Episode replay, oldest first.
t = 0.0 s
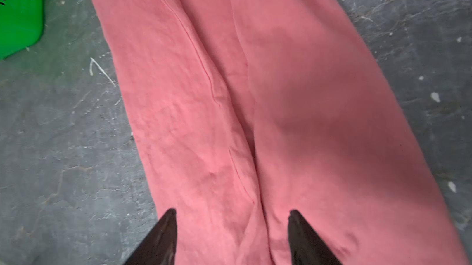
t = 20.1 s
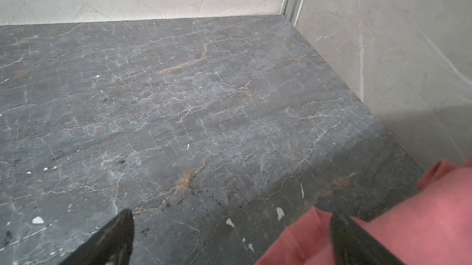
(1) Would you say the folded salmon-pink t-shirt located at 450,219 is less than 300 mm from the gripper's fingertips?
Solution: Yes
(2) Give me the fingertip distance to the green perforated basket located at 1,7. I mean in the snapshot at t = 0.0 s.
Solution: Around 439 mm
